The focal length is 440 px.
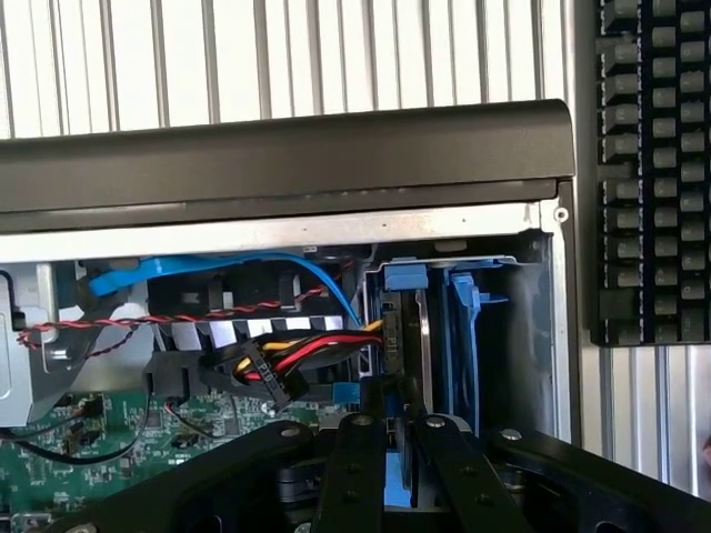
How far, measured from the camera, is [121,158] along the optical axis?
16.0cm

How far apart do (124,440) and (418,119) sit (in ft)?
1.037

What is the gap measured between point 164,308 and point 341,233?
128mm

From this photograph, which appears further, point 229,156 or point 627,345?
point 627,345

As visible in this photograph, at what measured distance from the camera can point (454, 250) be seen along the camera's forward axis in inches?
6.38

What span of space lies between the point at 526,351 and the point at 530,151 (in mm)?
94

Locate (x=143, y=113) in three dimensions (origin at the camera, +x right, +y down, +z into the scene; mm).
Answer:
(-163, -122, 335)

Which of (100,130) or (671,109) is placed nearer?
(671,109)

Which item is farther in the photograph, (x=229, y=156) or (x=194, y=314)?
(x=194, y=314)

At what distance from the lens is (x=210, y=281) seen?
0.223m

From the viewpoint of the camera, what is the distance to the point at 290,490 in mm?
98

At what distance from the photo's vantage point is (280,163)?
0.155 m

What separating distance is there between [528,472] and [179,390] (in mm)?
201

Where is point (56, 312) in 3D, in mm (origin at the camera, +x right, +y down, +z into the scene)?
(-118, 16, 171)

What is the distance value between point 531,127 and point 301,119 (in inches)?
3.23

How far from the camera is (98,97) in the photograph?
1.103 feet

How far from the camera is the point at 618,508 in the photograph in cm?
7.9

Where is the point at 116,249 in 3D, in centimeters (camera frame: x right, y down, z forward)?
(-8.9, -0.8, 16.2)

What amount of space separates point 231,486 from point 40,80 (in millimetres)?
386

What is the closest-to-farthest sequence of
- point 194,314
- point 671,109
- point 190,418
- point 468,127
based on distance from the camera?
point 468,127 < point 194,314 < point 671,109 < point 190,418

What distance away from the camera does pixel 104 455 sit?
0.323 metres

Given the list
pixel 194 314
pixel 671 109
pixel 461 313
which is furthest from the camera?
pixel 671 109

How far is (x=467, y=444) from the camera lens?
0.096 metres
